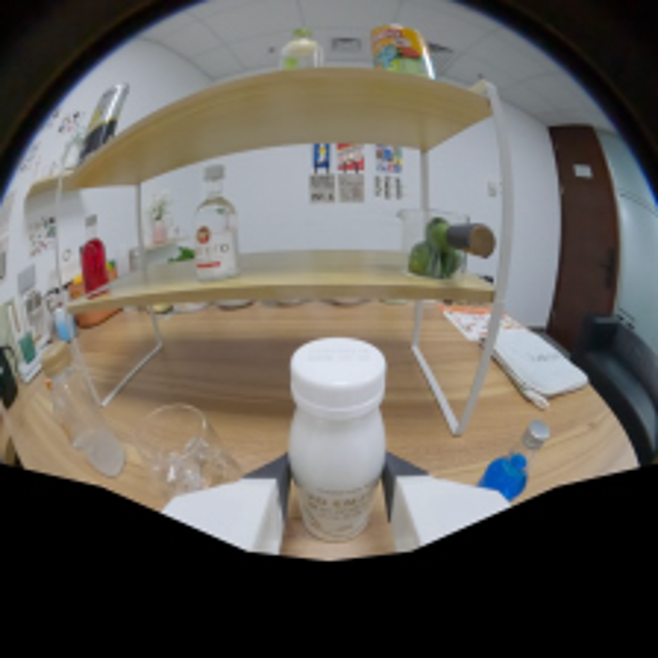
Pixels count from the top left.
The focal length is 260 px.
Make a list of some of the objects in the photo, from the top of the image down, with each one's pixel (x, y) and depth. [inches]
clear glass cup: [415, 242], 7.1 in
white canvas bag: [536, 365], 12.2 in
clear glass cup: [177, 445], 7.0 in
blue liquid bottle: [506, 474], 4.9 in

